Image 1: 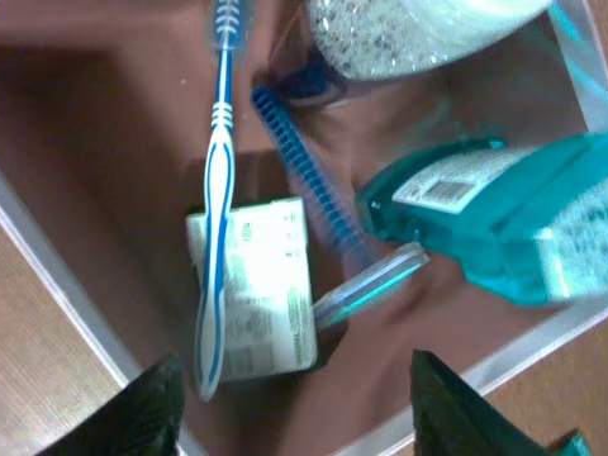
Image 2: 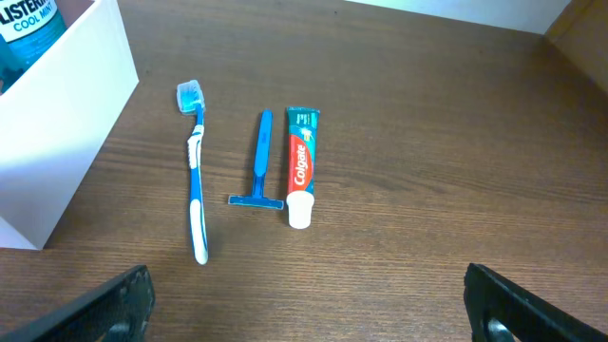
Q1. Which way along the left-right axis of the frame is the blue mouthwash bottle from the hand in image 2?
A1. left

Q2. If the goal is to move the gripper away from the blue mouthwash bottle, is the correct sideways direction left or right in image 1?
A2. left

